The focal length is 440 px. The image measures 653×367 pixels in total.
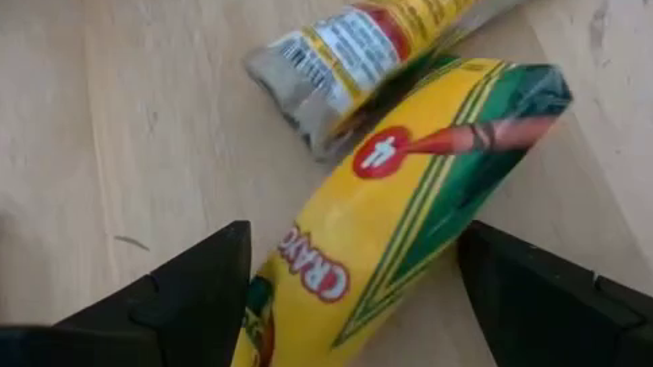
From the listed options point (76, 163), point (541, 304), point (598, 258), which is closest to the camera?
point (541, 304)

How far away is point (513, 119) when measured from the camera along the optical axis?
3.41 inches

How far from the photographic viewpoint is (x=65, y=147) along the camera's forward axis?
14.9 cm

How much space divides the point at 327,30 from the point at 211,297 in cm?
6.9

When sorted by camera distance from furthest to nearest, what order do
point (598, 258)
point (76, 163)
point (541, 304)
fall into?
point (76, 163), point (598, 258), point (541, 304)

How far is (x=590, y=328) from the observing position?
66mm

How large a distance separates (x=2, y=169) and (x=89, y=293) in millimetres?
62

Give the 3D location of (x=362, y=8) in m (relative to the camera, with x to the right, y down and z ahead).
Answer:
(0.009, -0.043, 0.107)

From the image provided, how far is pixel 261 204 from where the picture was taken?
0.13 m

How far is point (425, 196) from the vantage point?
87 mm

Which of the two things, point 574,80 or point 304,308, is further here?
point 574,80

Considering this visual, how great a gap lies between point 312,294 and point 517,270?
3.9cm

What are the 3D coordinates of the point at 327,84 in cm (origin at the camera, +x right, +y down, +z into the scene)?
(0.0, -2.4, 10.5)

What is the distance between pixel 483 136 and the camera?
86mm

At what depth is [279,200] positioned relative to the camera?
12.7cm

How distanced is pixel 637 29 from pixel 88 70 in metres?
0.17

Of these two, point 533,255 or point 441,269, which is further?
point 441,269

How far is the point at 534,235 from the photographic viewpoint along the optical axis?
0.362 ft

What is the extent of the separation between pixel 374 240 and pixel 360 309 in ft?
0.05

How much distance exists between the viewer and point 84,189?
0.471 feet

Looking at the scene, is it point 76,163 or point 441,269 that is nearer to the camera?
point 441,269

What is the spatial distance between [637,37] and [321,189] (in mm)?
93

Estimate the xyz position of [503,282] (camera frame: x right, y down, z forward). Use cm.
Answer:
(3.5, 1.9, 8.8)
